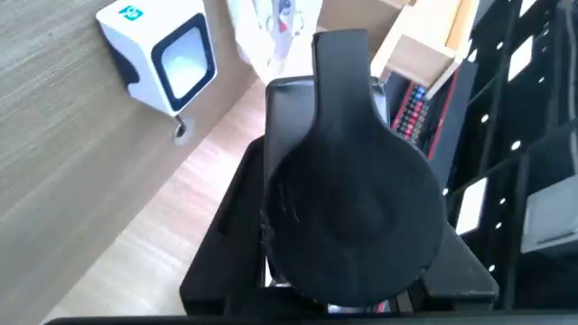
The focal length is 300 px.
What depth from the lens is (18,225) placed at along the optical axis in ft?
1.041

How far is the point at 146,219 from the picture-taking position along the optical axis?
530mm

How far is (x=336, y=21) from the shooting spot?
2.774ft

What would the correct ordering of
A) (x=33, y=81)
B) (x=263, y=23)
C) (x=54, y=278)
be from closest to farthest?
(x=33, y=81)
(x=54, y=278)
(x=263, y=23)

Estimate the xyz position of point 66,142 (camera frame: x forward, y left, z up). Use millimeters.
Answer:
(317, 243, 20)

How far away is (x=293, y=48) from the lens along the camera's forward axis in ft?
1.824

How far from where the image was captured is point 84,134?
0.334 meters

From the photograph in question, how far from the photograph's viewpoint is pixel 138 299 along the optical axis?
0.469 meters

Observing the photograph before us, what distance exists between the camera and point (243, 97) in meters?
0.699

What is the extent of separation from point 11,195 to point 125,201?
19.5 centimetres

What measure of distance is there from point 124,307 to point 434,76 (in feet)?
3.101

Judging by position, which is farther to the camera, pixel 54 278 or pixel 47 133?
pixel 54 278

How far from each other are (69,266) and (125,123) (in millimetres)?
248

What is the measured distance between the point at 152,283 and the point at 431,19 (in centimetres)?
115.9

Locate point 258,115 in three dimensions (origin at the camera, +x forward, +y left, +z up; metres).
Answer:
(0.681, 0.071, 0.106)

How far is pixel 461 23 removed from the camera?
900 millimetres

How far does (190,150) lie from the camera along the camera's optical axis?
0.599 meters

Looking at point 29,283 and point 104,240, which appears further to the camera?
point 104,240

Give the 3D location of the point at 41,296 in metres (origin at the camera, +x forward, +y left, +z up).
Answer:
(0.419, 0.358, -0.196)

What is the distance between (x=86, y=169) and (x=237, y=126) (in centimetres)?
33.4

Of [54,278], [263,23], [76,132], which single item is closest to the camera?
[76,132]

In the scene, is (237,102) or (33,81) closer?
(33,81)

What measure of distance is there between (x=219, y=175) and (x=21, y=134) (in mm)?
348
